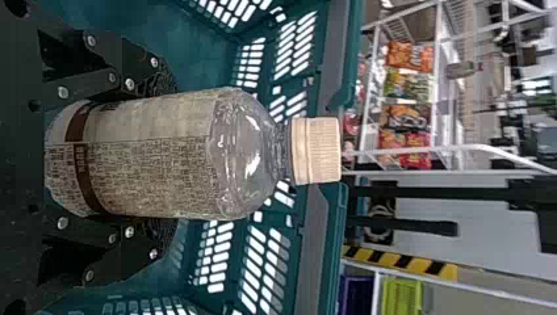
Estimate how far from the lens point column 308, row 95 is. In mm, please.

348 millimetres

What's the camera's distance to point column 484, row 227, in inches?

64.7 inches

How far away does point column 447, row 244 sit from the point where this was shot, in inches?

68.6 inches

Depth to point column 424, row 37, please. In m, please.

1.894 metres

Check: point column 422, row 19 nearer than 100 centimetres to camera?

no

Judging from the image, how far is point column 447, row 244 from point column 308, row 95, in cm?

181.4 centimetres

